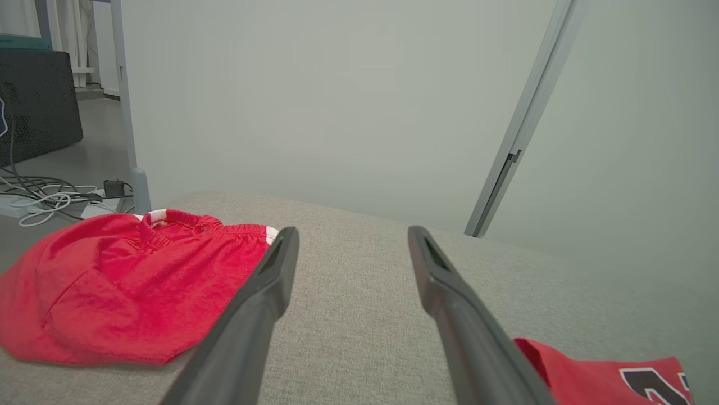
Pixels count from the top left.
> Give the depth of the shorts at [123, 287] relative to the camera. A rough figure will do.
22 centimeters.
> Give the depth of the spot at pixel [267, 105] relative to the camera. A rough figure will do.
69 centimeters.
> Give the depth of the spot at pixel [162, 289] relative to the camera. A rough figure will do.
23 centimeters.
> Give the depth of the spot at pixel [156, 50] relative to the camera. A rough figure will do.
65 centimeters.
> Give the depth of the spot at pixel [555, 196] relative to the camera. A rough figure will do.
75 centimeters.
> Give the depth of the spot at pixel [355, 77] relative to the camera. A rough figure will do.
65 centimeters.
